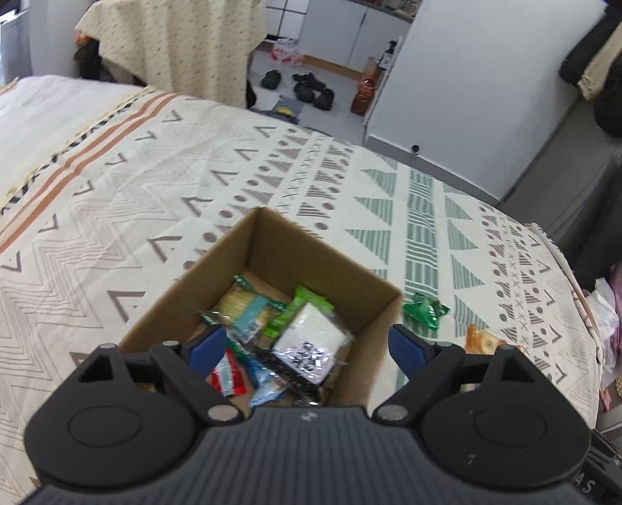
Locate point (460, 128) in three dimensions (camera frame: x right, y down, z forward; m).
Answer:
(0.806, -0.691, 1.267)

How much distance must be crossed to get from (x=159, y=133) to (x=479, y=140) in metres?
1.51

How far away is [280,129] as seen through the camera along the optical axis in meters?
0.53

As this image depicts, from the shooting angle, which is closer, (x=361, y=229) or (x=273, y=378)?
(x=273, y=378)

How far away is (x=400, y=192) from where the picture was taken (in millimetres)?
502

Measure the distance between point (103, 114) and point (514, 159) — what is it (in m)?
1.81

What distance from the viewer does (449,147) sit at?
4.490ft

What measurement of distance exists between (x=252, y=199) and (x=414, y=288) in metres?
0.26

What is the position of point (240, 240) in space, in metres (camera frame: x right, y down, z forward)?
(-0.060, -0.016, 0.252)

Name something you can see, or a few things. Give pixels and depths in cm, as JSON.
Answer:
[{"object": "orange packet", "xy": [482, 342], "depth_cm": 32.3}, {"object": "white block", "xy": [315, 342], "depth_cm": 23.3}, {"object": "cardboard box", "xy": [319, 249], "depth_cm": 24.8}, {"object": "green packet", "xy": [424, 309], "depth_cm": 32.0}, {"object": "white wall panel", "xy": [467, 86], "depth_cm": 108.4}]

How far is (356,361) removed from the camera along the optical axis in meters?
0.24

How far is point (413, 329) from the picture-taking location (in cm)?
33.5

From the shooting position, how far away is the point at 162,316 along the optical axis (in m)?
0.18

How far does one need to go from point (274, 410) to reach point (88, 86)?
35.08 inches

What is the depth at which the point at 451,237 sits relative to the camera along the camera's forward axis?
0.46 metres

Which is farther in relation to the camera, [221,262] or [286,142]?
[286,142]

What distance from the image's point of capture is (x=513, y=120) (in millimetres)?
1097

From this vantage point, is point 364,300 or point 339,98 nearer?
point 364,300
